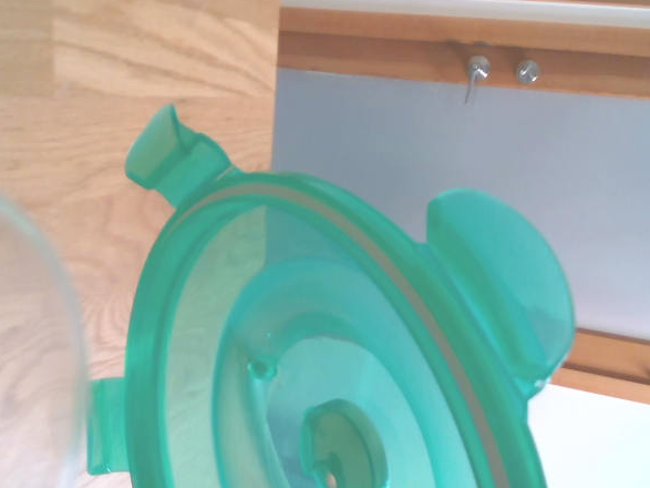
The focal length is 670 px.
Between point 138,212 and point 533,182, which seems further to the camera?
point 533,182

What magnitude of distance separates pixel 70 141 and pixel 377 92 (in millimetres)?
1590

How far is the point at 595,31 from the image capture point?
5.232 ft

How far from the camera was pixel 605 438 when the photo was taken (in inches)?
63.70

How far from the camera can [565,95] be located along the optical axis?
166.1 cm

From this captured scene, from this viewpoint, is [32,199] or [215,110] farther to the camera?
[215,110]

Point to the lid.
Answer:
(344, 352)

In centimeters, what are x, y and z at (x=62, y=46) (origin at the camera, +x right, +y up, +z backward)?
(-13.0, 9.8, -33.6)

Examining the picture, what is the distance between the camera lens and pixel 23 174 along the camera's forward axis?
322mm

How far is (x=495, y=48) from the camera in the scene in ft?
5.69

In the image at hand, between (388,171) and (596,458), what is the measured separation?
2.964 ft

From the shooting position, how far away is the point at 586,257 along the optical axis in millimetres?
1685

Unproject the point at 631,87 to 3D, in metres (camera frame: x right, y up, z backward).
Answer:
(0.730, 0.374, -1.600)

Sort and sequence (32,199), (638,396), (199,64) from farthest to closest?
(638,396) → (199,64) → (32,199)

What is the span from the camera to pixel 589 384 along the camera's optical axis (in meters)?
1.62

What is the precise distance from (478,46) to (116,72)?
1.55m

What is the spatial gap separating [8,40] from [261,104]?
261mm

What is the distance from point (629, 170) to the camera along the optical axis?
1.62m
